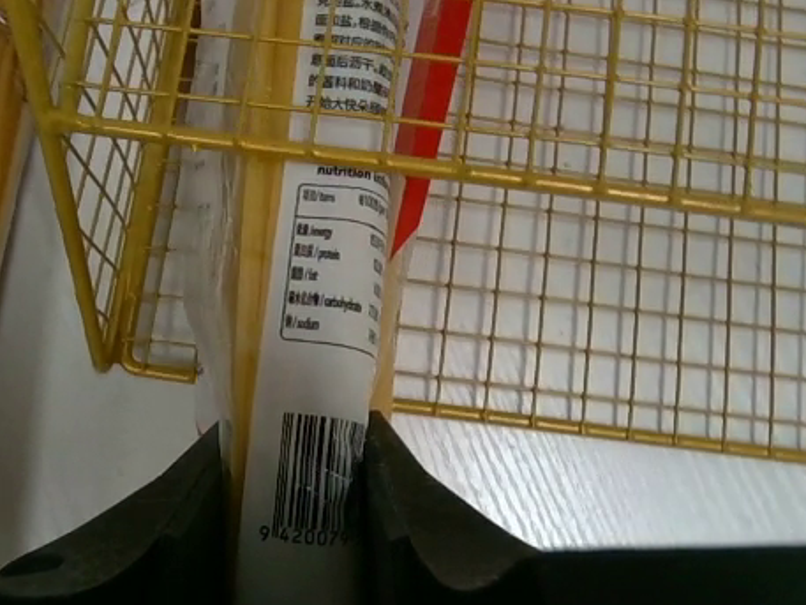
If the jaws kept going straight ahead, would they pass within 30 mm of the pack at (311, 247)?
No

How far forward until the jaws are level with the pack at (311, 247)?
7 mm

